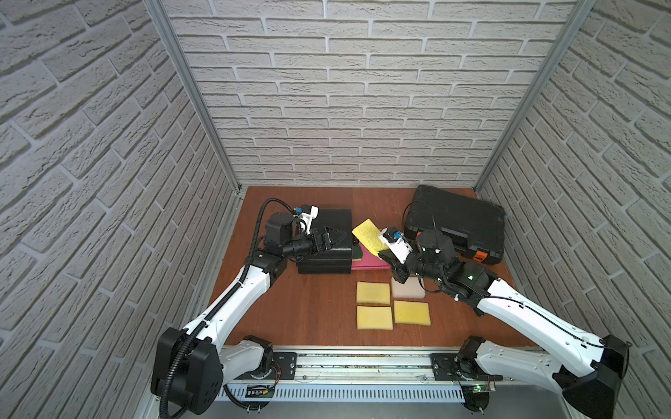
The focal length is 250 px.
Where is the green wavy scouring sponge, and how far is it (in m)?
(356, 255), 0.961 m
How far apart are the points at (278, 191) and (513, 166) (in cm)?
102.4
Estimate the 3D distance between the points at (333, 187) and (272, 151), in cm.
33.0
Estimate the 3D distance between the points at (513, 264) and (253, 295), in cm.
100.3
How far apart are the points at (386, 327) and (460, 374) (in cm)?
24.1
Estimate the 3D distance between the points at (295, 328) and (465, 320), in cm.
56.9
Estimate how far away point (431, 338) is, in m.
0.815
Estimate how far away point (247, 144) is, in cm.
108.8
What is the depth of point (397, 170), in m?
1.206
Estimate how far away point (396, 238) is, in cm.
60.7
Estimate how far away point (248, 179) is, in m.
1.249
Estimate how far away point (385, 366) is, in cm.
77.0
